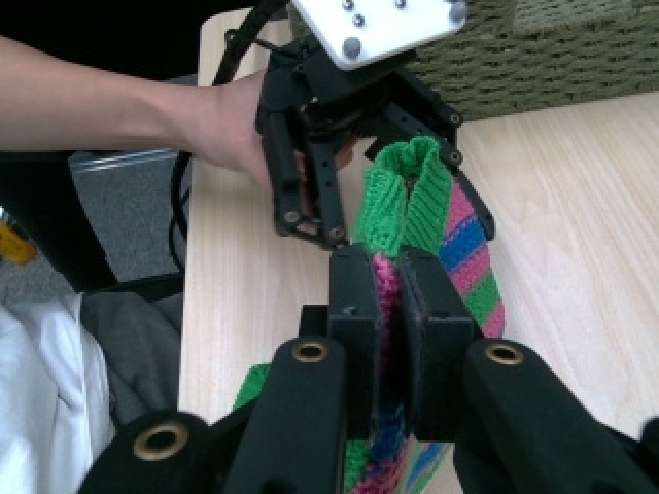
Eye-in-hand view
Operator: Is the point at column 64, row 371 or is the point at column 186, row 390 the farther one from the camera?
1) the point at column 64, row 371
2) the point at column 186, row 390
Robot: 1) the point at column 64, row 371
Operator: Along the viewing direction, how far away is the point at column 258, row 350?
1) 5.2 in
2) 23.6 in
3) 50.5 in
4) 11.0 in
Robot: 4) 11.0 in
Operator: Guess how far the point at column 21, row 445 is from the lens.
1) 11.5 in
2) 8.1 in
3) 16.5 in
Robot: 1) 11.5 in
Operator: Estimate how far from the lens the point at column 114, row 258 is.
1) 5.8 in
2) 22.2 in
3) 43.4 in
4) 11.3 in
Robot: 3) 43.4 in
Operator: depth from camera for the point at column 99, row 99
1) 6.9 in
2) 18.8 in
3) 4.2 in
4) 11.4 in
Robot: 4) 11.4 in
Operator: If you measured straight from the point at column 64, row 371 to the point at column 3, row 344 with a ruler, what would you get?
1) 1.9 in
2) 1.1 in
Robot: 1) 1.9 in
